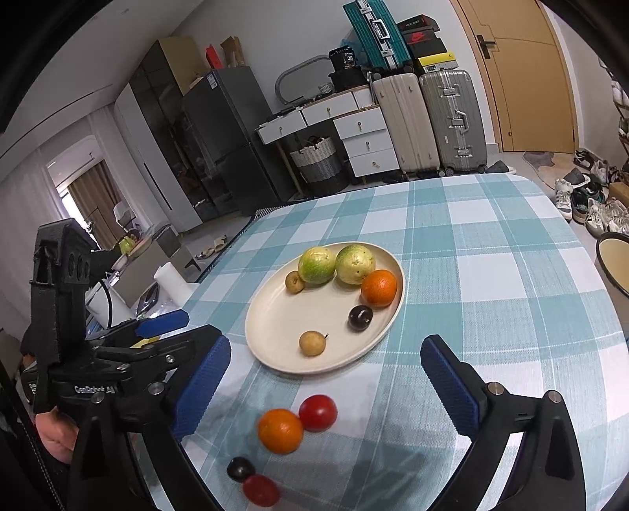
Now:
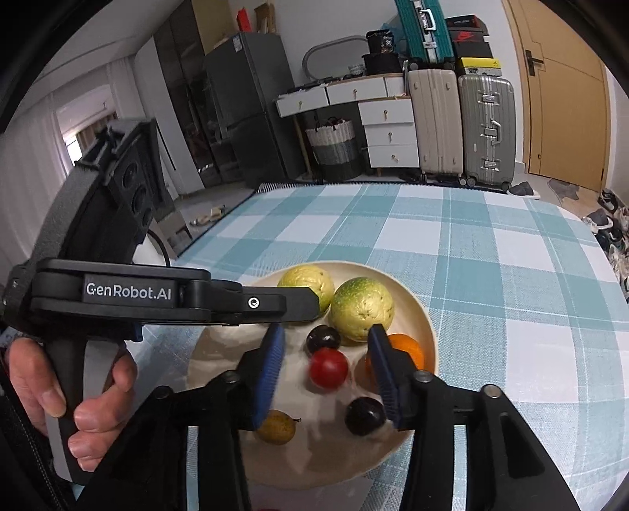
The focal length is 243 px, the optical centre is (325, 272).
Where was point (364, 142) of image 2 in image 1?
[345, 154]
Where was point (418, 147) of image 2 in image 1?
[394, 150]
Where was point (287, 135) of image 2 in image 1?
[273, 160]
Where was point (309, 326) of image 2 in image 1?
[324, 287]
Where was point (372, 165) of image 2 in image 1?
[357, 175]
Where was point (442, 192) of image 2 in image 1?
[409, 184]
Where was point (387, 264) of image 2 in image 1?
[370, 242]
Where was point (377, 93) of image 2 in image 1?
[349, 107]
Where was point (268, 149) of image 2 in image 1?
[258, 176]
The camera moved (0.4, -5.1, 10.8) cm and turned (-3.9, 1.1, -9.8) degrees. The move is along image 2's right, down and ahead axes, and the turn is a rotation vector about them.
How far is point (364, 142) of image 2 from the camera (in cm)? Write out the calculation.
Match in image 1: (345, 154)
Lens distortion: too large to triangulate
Depth ≈ 152.7 cm
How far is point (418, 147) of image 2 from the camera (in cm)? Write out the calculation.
Match in image 1: (394, 150)
Lens distortion: too large to triangulate
Depth ≈ 129.9 cm
